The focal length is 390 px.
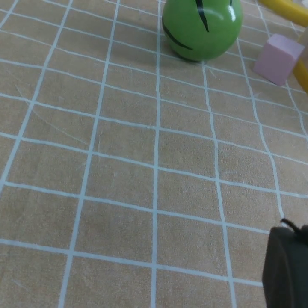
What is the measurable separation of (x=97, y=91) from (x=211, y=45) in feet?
0.406

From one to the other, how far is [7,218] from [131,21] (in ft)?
0.943

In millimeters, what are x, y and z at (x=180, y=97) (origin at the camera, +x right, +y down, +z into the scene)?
(24, -51, 351)

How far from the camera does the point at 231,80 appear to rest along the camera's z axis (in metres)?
0.401

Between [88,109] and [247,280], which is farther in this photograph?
[88,109]

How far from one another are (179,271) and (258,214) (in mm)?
83

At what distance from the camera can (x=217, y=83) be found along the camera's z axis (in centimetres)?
38.7

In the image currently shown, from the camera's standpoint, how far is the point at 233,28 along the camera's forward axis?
36.9cm

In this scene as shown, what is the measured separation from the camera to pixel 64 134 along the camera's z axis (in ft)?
0.917

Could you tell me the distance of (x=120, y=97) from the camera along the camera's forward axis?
0.327m

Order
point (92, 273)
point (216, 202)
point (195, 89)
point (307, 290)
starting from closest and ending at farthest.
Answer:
point (307, 290) → point (92, 273) → point (216, 202) → point (195, 89)

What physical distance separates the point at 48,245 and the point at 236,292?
11.4 cm

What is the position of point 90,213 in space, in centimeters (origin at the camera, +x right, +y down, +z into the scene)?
(-4.0, 3.7, 23.8)

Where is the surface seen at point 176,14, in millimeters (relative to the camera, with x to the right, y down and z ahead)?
(20, -127, 355)

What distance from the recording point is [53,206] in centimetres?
23.5

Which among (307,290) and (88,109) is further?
(88,109)

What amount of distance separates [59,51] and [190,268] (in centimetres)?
22.8

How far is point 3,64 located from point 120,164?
135 millimetres

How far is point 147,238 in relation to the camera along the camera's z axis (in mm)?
239

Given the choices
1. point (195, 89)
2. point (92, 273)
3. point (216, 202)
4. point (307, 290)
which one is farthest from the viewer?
point (195, 89)

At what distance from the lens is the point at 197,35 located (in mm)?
362

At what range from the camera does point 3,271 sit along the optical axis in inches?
7.82

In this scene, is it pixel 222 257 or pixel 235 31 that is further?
pixel 235 31
